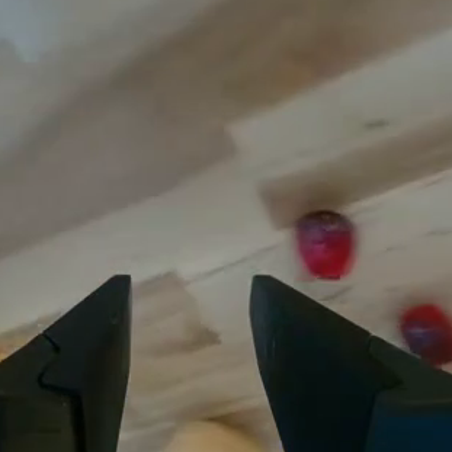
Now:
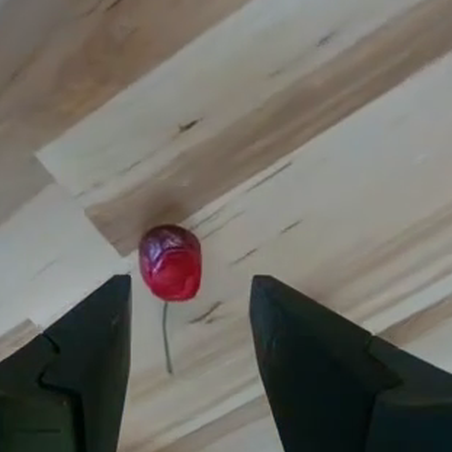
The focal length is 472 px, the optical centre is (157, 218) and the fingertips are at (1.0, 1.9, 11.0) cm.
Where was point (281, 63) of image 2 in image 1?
out of view
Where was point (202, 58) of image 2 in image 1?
[410, 65]
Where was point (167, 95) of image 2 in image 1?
[366, 93]
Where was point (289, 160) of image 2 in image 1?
out of view
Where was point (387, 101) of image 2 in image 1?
out of view
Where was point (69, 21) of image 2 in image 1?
[299, 12]
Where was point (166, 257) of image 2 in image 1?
[329, 239]
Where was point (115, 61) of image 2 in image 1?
[329, 55]
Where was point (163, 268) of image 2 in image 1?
[324, 248]
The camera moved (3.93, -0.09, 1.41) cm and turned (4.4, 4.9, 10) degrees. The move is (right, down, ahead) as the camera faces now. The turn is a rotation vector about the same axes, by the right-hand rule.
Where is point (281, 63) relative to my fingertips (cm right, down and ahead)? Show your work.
In image 1: out of view, so can't triangulate
Depth by eye ≈ 12.7 cm
Right of the camera = (x − centre x) × depth ÷ focal length = (281 − 157) × 12.7 ÷ 472 = 3.3 cm
Down from the camera = (y − centre y) × depth ÷ focal length = (63 − 218) × 12.7 ÷ 472 = -4.2 cm
Offset = (right, down, depth) − fingertips = (3.3, -4.2, 12.7) − (1.0, 1.9, 11.0) = (2.3, -6.1, 1.7) cm
Would closing now pinch that exact spot? no
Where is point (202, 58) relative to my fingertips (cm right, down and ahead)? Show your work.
In image 1: (410, 65)
Lens distortion: small
Corrected for the turn = (410, 65) rotated by (-4.4, -4.9, -10) degrees = (330, 74)
Parallax in x = 330 − 202 = 128 px
Pixels from centre = 330 − 157 = 173 px
Depth = (focal length × move right − pixels from centre × move ahead) ÷ parallax = (472 × 3.93 − 173 × 1.41) ÷ 128 = (1854.96 − 243.93) ÷ 128 = 1611.03 ÷ 128 = 12.6 cm
Right of the camera = (x − centre x) × depth ÷ focal length = (202 − 157) × 12.6 ÷ 472 = 1.2 cm
Down from the camera = (y − centre y) × depth ÷ focal length = (58 − 218) × 12.6 ÷ 472 = -4.3 cm
Offset = (right, down, depth) − fingertips = (1.2, -4.3, 12.6) − (1.0, 1.9, 11.0) = (0.2, -6.2, 1.6) cm
Would closing now pinch that exact spot? no
